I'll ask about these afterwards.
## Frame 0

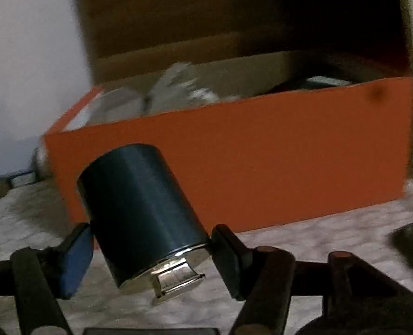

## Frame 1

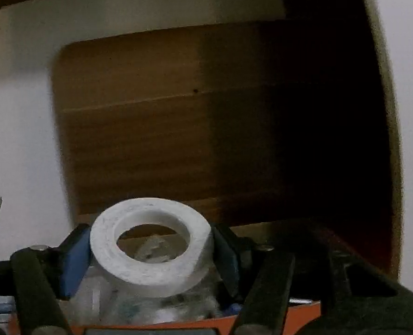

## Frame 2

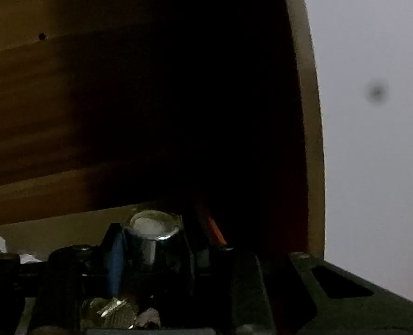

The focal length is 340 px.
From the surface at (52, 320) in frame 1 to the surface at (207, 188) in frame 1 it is 36.6 centimetres.
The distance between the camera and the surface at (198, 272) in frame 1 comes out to 12.4 centimetres.
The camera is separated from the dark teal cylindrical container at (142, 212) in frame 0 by 12.7 centimetres.
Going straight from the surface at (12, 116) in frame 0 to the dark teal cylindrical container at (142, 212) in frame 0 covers 39.1 centimetres.
